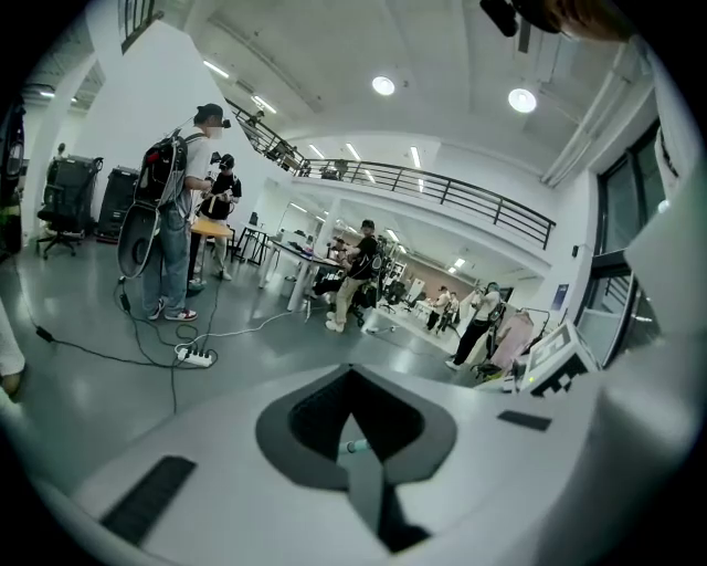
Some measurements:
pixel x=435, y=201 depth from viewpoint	2982 millimetres.
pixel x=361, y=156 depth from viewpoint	3941 millimetres.
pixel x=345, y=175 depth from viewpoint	3875 millimetres.
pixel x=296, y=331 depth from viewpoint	1720 millimetres.
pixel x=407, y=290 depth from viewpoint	4425 millimetres.
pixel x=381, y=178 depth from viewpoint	3476 millimetres.
